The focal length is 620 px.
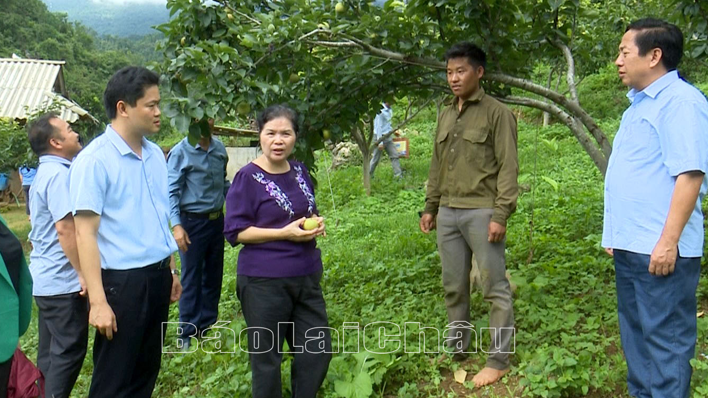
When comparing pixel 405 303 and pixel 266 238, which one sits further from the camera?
pixel 405 303

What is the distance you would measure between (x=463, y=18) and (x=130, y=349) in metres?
3.03

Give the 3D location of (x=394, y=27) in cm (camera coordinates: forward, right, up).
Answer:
(409, 27, 114)

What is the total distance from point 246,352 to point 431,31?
104 inches

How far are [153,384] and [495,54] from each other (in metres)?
3.11

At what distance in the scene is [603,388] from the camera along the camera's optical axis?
10.4ft

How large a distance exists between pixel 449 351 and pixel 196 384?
1.59 meters

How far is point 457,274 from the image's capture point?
3610 mm

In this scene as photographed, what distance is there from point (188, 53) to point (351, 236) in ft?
16.7

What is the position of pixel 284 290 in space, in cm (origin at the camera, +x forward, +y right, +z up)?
(300, -34, -44)

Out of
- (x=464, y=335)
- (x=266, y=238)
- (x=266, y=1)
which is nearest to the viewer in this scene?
(x=266, y=238)

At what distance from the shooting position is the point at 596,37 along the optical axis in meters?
5.63

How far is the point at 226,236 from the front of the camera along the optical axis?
10.1 feet

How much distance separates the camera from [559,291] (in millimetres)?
4493

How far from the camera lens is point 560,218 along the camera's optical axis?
6.69 metres

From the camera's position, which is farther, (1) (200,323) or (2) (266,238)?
(1) (200,323)

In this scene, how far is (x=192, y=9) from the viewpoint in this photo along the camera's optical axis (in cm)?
387

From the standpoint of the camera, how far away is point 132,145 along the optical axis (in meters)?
2.77

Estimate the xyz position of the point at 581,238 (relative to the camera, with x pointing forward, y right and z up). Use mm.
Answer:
(6004, 2176, -380)

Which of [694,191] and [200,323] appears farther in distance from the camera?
[200,323]

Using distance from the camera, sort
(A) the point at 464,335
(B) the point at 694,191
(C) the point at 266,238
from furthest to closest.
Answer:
(A) the point at 464,335 → (C) the point at 266,238 → (B) the point at 694,191

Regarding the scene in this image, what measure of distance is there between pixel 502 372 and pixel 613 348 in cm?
72

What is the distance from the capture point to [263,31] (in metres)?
3.56
